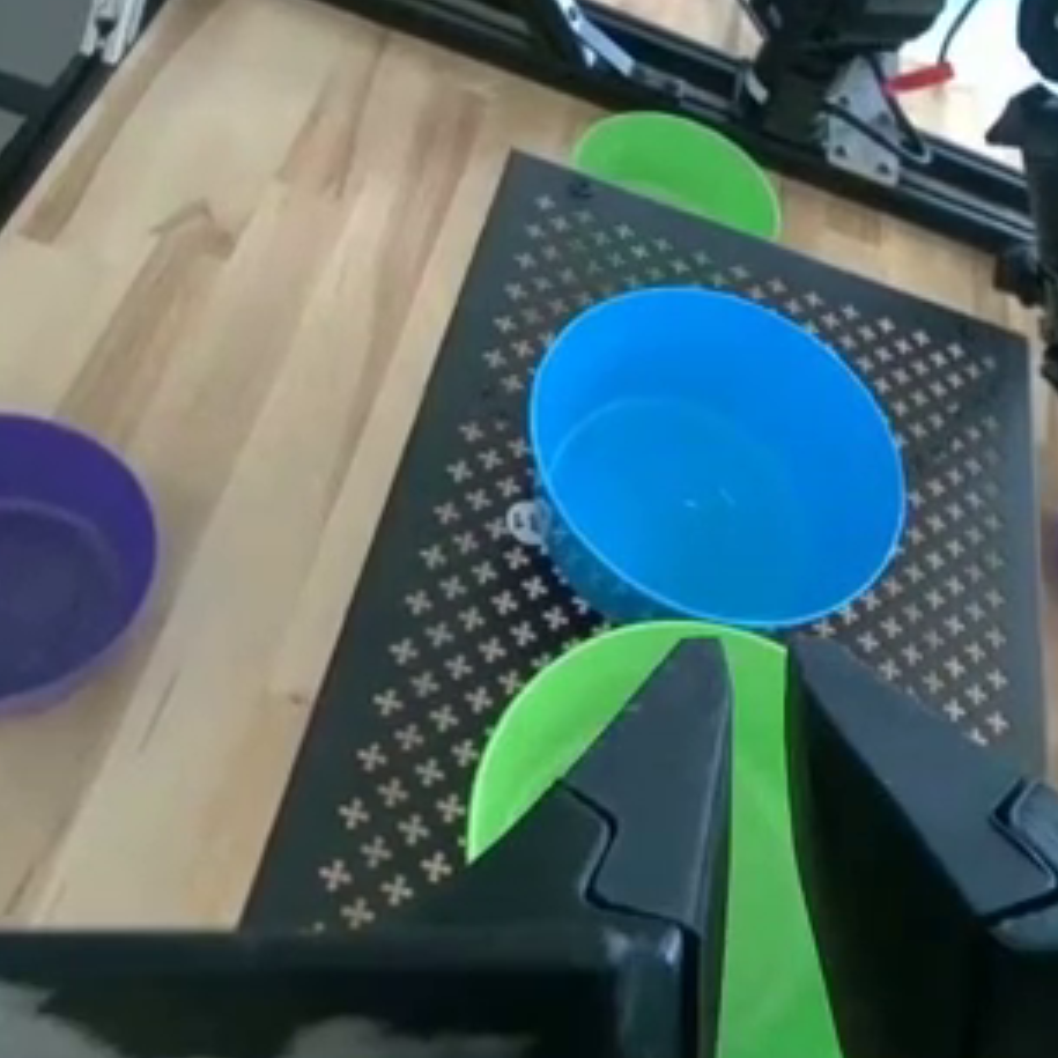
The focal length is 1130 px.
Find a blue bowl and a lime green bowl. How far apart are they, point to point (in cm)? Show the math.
Blue bowl: pixel (705, 428), depth ≈ 37.7 cm
Lime green bowl: pixel (646, 150), depth ≈ 65.2 cm
Offset across the image ≈ 18.2 cm
Depth offset = 65.2 − 37.7 = 27.5 cm
Total distance = √(offset across the image² + depth offset²) = √(18.2² + 27.5²) = 33.0 cm
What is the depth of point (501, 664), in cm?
32.8
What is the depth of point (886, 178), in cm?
72.9
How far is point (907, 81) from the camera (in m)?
0.812
